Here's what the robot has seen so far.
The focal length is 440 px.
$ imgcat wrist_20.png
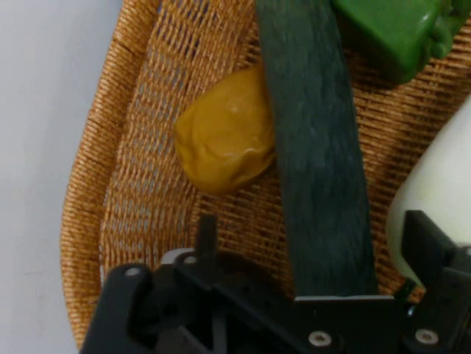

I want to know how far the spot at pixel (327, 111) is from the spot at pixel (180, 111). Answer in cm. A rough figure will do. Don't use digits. twelve centimetres
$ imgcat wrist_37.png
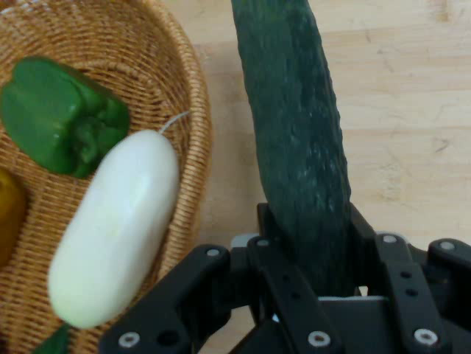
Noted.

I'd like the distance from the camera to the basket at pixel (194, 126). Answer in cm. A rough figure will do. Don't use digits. twenty-seven centimetres
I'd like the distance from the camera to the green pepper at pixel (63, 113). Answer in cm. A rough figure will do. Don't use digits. twenty-nine centimetres
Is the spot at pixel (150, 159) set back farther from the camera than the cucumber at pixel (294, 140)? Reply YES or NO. YES
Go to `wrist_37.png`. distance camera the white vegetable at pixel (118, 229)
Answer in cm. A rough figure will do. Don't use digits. twenty-eight centimetres
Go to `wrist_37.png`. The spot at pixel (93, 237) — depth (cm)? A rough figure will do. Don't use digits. twenty-eight centimetres
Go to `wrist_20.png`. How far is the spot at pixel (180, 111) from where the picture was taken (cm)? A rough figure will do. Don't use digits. twenty-eight centimetres
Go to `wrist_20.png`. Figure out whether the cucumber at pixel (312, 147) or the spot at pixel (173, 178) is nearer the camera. the cucumber at pixel (312, 147)
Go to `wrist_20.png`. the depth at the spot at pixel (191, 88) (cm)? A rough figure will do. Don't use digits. twenty-eight centimetres
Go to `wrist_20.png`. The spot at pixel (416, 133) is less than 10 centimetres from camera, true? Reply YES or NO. NO
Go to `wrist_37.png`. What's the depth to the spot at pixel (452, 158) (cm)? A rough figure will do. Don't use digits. thirty centimetres
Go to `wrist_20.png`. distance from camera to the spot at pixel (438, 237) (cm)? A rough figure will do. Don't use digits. sixteen centimetres
